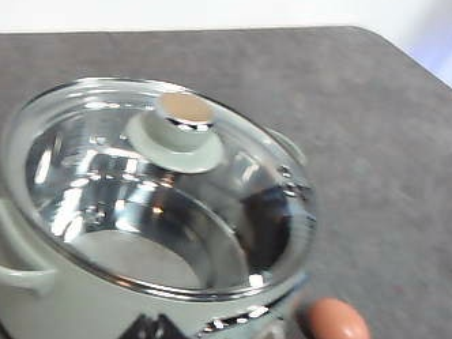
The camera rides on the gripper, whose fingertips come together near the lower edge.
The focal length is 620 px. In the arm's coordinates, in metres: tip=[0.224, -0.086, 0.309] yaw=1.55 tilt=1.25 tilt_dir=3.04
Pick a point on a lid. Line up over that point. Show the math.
Lid: pixel (158, 185)
Spot straight below the gripper: below the picture
Error right in the picture ≈ 0.059 m
Error up in the picture ≈ 0.346 m
Picture right, in the arm's axes = (cos(yaw), sin(yaw)) = (cos(1.55), sin(1.55)) = (0.021, 1.000)
Picture up, in the arm's axes = (-sin(yaw), cos(yaw)) = (-1.000, 0.021)
Move = error right · picture right + error up · picture up = 0.059 · (0.021, 1.000) + 0.346 · (-1.000, 0.021) = (-0.345, 0.066) m
Goal = tip + move = (0.224, -0.086) + (-0.345, 0.066) = (-0.121, -0.020) m
Distance to move = √((-0.345)² + 0.066²) = 0.351 m
Lined up before moving (within 0.02 m)? 0.351 ≥ 0.02, so no
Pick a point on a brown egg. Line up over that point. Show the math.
Brown egg: pixel (339, 328)
Spot straight below the gripper: below the picture
Error right in the picture ≈ 0.226 m
Error up in the picture ≈ 0.255 m
Picture right, in the arm's axes = (cos(yaw), sin(yaw)) = (cos(1.55), sin(1.55)) = (0.021, 1.000)
Picture up, in the arm's axes = (-sin(yaw), cos(yaw)) = (-1.000, 0.021)
Move = error right · picture right + error up · picture up = 0.226 · (0.021, 1.000) + 0.255 · (-1.000, 0.021) = (-0.250, 0.231) m
Goal = tip + move = (0.224, -0.086) + (-0.250, 0.231) = (-0.026, 0.145) m
Distance to move = √((-0.250)² + 0.231²) = 0.340 m
Lined up before moving (within 0.02 m)? 0.340 ≥ 0.02, so no
